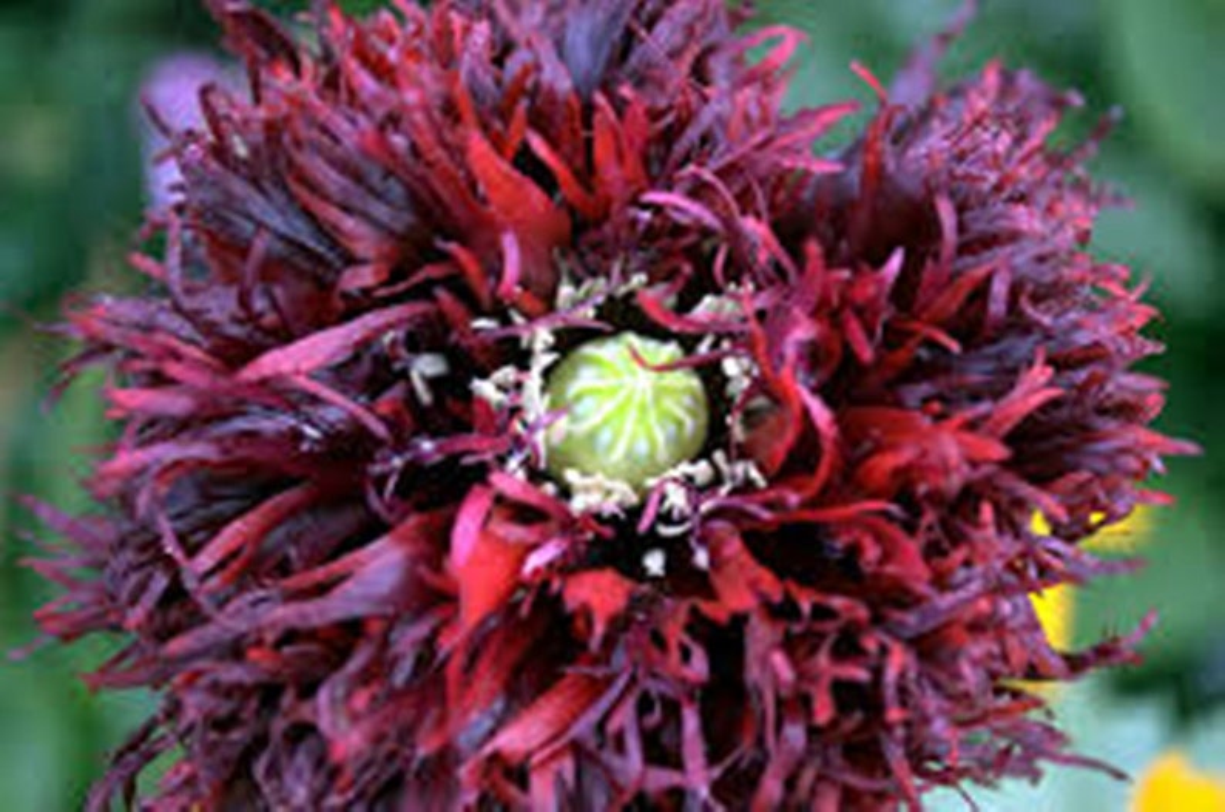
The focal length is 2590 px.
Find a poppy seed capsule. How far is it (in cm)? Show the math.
Position in the image: (625, 411)
Edges: (550, 428), (705, 394)
Span in pixels = sqrt((705 - 550)^2 + (428 - 394)^2) = 159 px
Actual span ≈ 1.5 cm
Depth = focal length * actual span / span in pixels = 2590 * 1.5 / 159 = 24.4 cm
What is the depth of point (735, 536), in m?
0.231
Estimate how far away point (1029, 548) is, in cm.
22.8
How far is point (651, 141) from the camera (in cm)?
24.2
